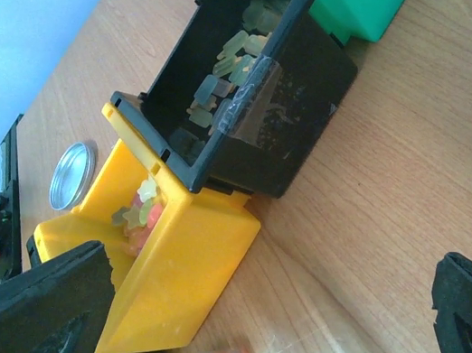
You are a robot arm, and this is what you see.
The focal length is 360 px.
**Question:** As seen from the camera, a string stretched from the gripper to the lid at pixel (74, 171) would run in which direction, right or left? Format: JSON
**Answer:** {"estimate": "left"}

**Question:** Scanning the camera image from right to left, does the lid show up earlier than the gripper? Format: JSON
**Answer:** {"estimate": "no"}

